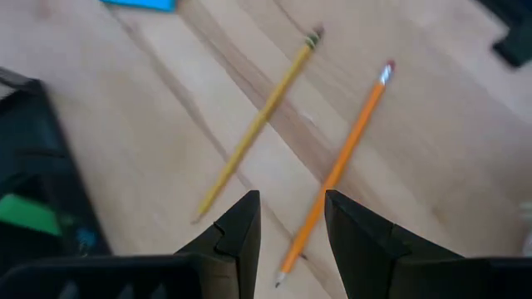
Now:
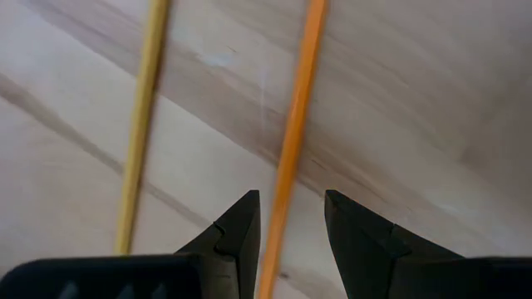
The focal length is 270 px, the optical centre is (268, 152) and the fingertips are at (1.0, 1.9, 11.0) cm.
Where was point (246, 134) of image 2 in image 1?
[311, 160]
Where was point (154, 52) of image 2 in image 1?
[275, 100]
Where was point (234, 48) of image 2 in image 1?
[319, 113]
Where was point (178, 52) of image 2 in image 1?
[289, 105]
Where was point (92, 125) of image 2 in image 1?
[220, 127]
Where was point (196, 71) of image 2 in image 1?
[296, 118]
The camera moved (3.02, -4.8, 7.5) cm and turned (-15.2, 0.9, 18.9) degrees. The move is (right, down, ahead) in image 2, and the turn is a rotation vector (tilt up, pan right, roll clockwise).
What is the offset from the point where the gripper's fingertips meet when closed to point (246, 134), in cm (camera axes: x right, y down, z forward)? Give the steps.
Match in image 1: (311, 160)
Lens distortion: small
Without the rotation = (311, 160) rotated by (15.2, -0.9, -18.9) degrees = (296, 74)
Parallax in y = 74 − 134 = -60 px
Pixels from centre = 74 − 152 = -78 px
Depth = (focal length × move down − pixels from centre × move ahead) / parallax = (270 × (-4.8) − (-78) × 7.5) / (-60) = (-1296 − (-585)) / (-60) = -711 / (-60) = 11.8 cm
Right of the camera = (x − centre x) × depth / focal length = (246 − 268) × 11.8 / 270 = -1.0 cm
Down from the camera = (y − centre y) × depth / focal length = (134 − 152) × 11.8 / 270 = -0.8 cm
Offset = (right, down, depth) − fingertips = (-1.0, -0.8, 11.8) − (1.0, 1.9, 11.0) = (-2.0, -2.7, 0.8) cm
Between the fingers? no
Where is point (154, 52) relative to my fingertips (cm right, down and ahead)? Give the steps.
Match in image 1: (275, 100)
Lens distortion: small
Without the rotation = (275, 100) rotated by (15.2, -0.9, -18.9) degrees = (240, 22)
Parallax in x = 240 − 154 = 86 px
Pixels from centre = 240 − 268 = -28 px
Depth = (focal length × move right − pixels from centre × move ahead) / parallax = (270 × 3.02 − (-28) × 7.5) / 86 = (815.4 − (-210)) / 86 = 1025.4 / 86 = 11.9 cm
Right of the camera = (x − centre x) × depth / focal length = (154 − 268) × 11.9 / 270 = -5.0 cm
Down from the camera = (y − centre y) × depth / focal length = (52 − 152) × 11.9 / 270 = -4.4 cm
Offset = (right, down, depth) − fingertips = (-5.0, -4.4, 11.9) − (1.0, 1.9, 11.0) = (-6.0, -6.3, 0.9) cm
Between the fingers? no
